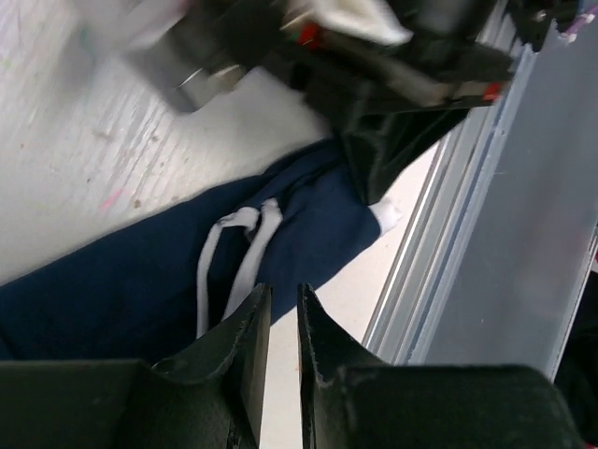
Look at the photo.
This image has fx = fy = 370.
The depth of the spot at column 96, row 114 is 0.13m.
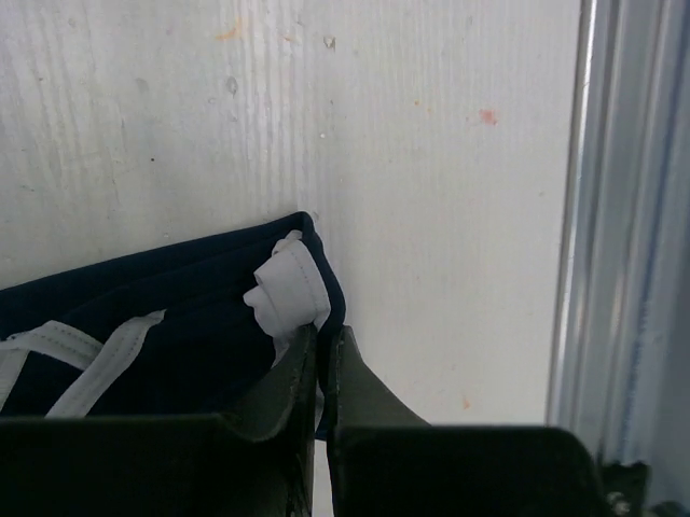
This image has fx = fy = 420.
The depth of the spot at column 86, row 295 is 0.12m.
